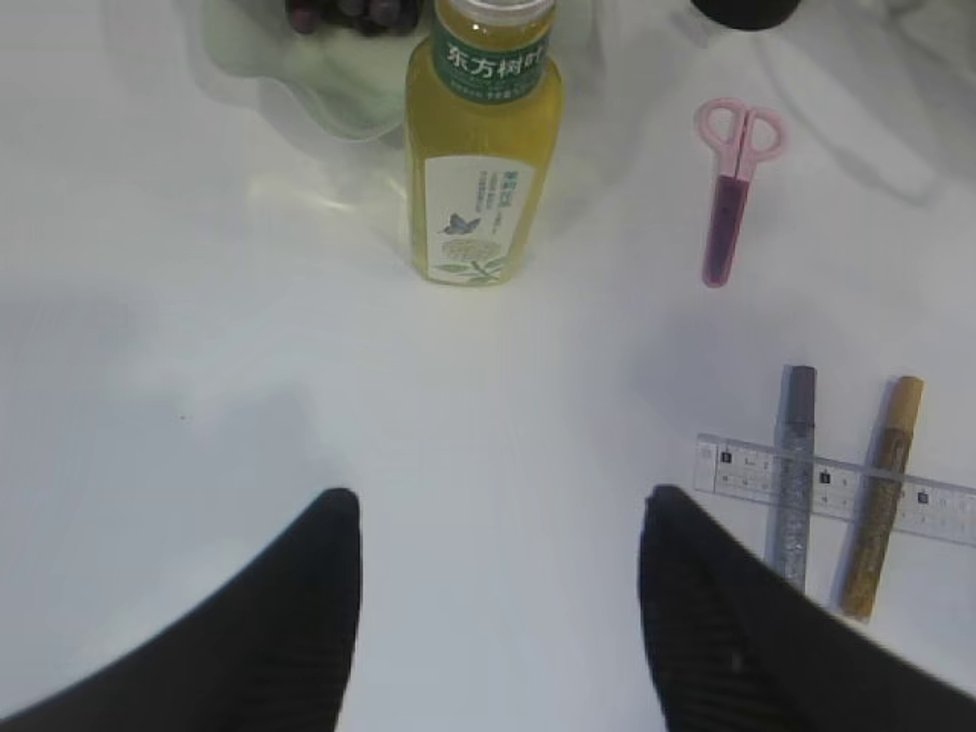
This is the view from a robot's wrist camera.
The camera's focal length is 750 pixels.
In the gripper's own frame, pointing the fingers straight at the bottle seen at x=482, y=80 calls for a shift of 0.6 cm to the left and 6.4 cm up.
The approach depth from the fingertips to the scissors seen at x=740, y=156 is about 35.6 cm.
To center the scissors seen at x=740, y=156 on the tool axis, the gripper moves 14.4 cm to the right and 1.5 cm up.
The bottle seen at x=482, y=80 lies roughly 18.5 cm from the fingertips.
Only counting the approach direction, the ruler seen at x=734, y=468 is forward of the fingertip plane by 23.4 cm.
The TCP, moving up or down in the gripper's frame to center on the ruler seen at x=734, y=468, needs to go 12.5 cm down.
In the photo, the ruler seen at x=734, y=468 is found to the right of the gripper.
